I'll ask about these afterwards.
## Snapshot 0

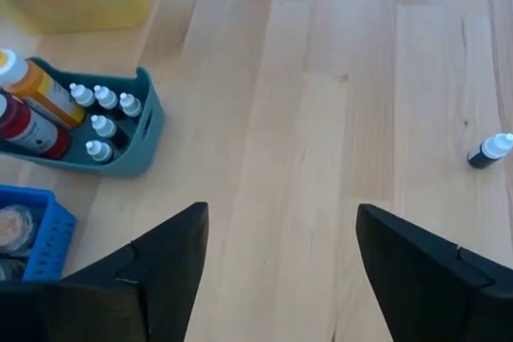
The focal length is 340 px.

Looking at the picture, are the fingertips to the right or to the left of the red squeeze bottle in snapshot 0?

right

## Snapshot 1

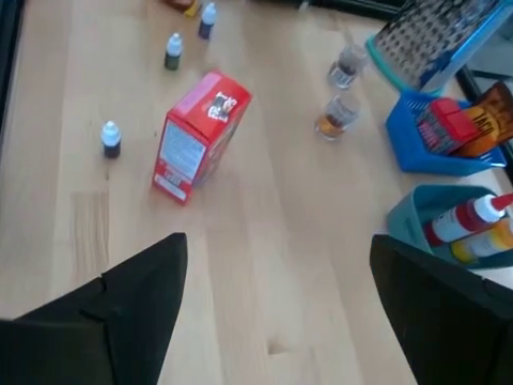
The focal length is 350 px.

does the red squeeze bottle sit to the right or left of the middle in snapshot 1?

right

